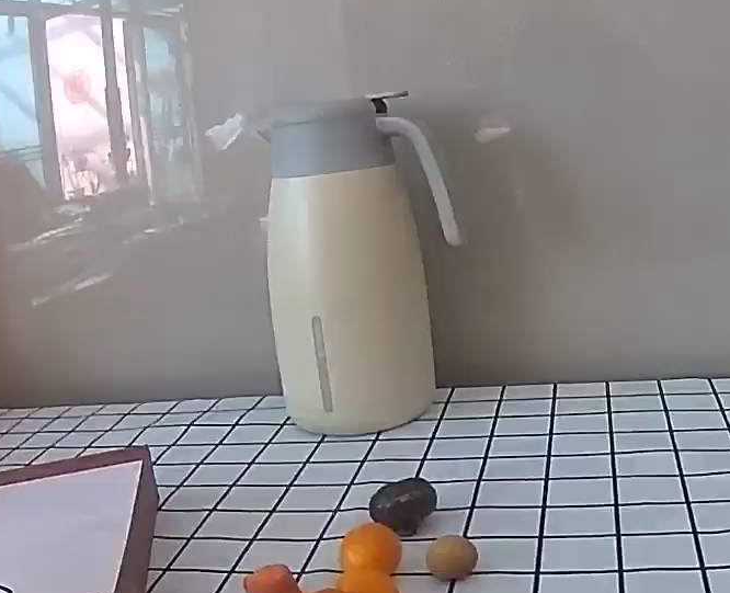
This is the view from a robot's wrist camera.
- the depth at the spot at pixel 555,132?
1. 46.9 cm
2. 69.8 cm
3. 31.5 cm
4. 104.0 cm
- 2.
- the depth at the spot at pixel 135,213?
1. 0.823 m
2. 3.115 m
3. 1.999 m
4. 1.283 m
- 1.
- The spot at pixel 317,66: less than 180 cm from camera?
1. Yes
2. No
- 1.
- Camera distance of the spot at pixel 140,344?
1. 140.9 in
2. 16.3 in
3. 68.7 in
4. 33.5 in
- 4.
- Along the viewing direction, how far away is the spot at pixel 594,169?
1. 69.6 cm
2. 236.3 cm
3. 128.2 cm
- 1.
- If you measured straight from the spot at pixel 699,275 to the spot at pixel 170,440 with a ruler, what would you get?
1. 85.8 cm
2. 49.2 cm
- 2.
